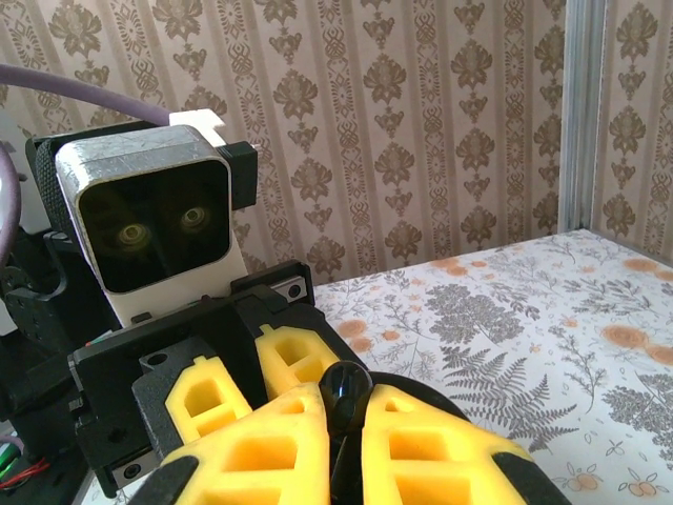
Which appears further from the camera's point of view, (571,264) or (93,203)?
(571,264)

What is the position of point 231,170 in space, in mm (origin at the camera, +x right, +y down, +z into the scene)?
(-36, -27, 136)

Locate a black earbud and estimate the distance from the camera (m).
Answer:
(342, 392), 0.083 m

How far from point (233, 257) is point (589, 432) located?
0.33 meters

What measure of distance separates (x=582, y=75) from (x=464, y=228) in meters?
0.31

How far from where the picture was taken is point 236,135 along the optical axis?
0.64 metres

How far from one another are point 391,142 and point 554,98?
29.0 centimetres

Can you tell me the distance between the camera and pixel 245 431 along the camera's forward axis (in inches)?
2.80

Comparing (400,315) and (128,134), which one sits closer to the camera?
(128,134)

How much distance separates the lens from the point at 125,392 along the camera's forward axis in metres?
0.14

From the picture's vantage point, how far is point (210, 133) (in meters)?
0.15

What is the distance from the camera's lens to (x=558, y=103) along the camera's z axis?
0.69 metres

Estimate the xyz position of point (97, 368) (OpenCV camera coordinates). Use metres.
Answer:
(-0.078, 0.037, 0.131)

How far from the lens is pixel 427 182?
712 millimetres

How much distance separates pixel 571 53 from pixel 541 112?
0.10 metres

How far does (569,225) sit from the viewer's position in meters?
0.76

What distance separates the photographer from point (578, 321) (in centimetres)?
47.0
